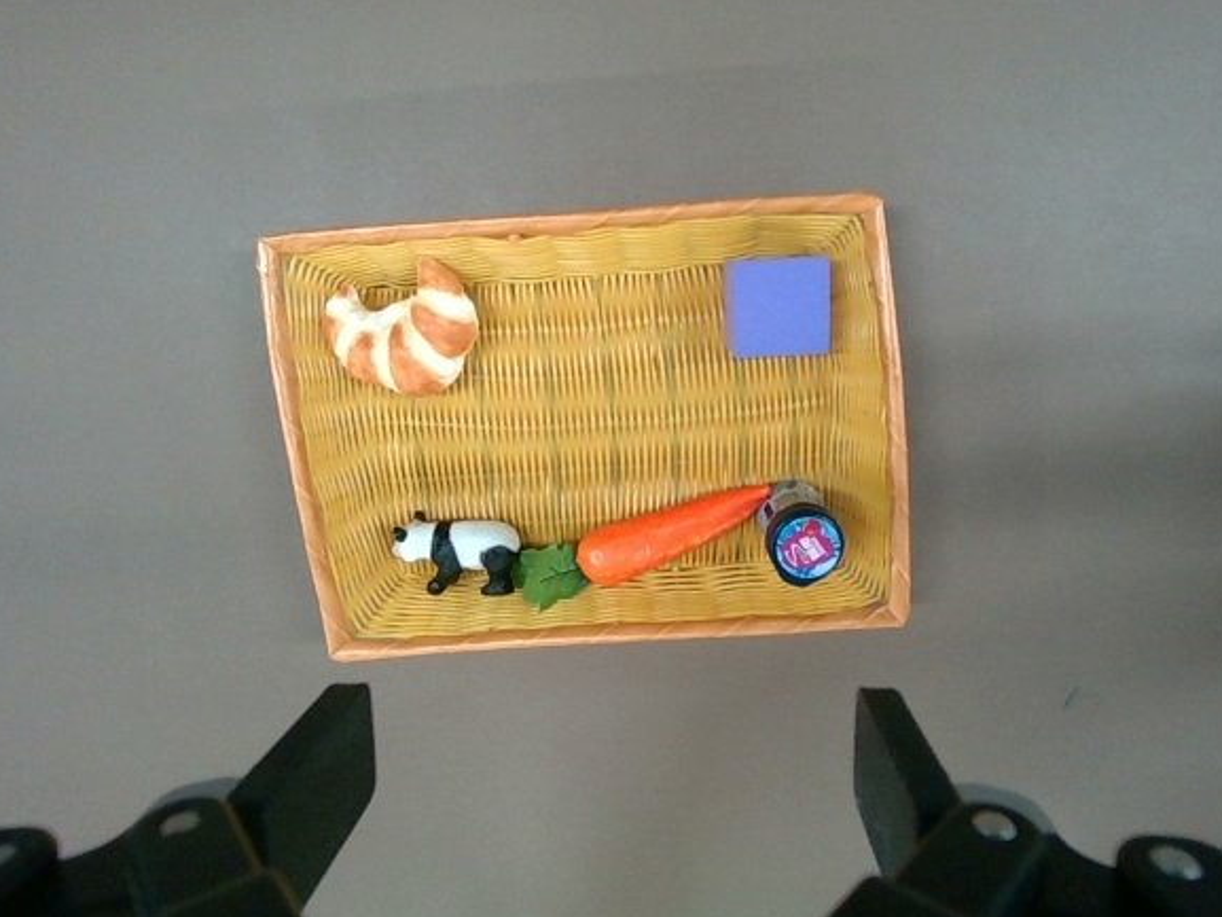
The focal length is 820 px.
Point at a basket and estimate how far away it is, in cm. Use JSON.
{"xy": [600, 407], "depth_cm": 58.8}
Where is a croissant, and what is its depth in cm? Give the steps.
Location: (407, 348)
Opposite edges: (340, 360), (472, 309)
Size in the image = sqrt((472 - 340)**2 + (360 - 309)**2) = 142 px
Actual size ~ 9.6 cm
Depth = focal length * actual size / size in the image = 820 * 9.6 / 142 = 55.4 cm
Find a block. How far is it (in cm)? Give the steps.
Location: (778, 299)
Opposite edges: (725, 307), (831, 307)
Size in the image = 831 - 725 = 106 px
Actual size ~ 6.6 cm
Depth = focal length * actual size / size in the image = 820 * 6.6 / 106 = 51.1 cm
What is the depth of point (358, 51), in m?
0.554
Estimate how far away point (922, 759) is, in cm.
12.1
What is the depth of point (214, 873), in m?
0.096
